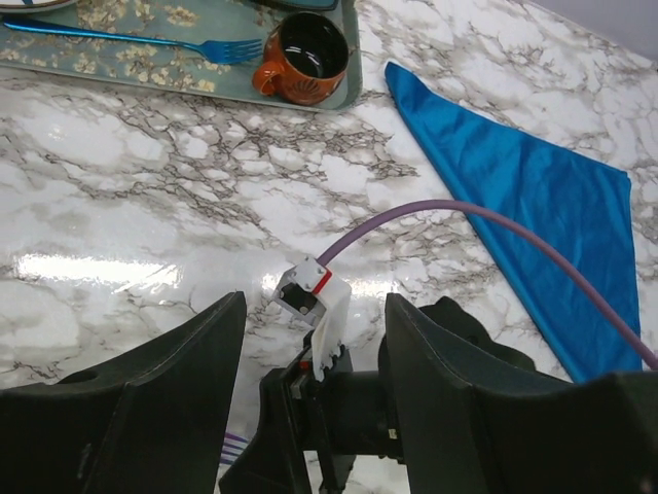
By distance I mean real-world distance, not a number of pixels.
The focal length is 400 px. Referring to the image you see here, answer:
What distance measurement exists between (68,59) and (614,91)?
0.804m

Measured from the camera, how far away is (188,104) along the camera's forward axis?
390 millimetres

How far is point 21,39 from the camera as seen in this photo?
335 mm

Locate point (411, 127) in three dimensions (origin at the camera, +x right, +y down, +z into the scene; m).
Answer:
(0.097, -0.152, 0.490)

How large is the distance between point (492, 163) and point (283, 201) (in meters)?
0.302

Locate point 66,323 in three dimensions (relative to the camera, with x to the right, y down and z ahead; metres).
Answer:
(-0.214, 0.058, 0.321)

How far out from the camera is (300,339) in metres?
0.396

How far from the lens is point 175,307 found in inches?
14.00

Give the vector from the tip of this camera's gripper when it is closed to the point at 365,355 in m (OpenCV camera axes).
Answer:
(0.042, 0.089, 0.272)

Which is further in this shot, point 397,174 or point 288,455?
point 397,174

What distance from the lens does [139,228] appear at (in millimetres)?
354

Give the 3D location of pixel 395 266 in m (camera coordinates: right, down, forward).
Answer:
(0.071, 0.016, 0.453)

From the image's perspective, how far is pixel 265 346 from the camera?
1.252ft

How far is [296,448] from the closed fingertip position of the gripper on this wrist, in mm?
154

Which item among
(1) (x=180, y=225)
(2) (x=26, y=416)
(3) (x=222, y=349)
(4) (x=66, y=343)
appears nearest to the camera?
(2) (x=26, y=416)

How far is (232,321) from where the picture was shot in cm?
13.1

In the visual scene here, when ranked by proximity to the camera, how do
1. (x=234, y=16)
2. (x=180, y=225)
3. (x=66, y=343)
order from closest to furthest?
1. (x=66, y=343)
2. (x=180, y=225)
3. (x=234, y=16)

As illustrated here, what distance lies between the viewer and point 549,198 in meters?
0.573

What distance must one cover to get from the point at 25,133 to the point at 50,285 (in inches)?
5.09

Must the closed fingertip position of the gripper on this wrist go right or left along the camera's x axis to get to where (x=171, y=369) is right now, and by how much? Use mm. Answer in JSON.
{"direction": "left", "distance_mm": 26}

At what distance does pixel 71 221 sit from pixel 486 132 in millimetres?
496

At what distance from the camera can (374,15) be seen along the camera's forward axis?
0.502 meters

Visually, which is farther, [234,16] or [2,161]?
[234,16]

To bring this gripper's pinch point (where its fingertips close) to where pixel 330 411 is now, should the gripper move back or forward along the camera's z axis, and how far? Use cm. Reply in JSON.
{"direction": "forward", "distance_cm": 12.0}

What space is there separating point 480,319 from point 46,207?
0.463 m

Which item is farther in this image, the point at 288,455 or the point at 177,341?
the point at 288,455

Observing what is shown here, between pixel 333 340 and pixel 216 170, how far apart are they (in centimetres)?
20.9
